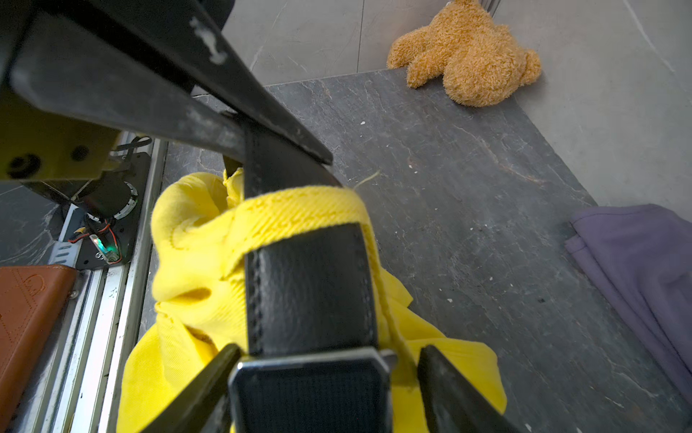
> Relative to my fingertips, how far to the side is the strap? Tell me briefly.
Around 4mm to the left.
> From what the wrist cam shows, up or down to be dead-on the strap? Tell me briefly.
Should be up.
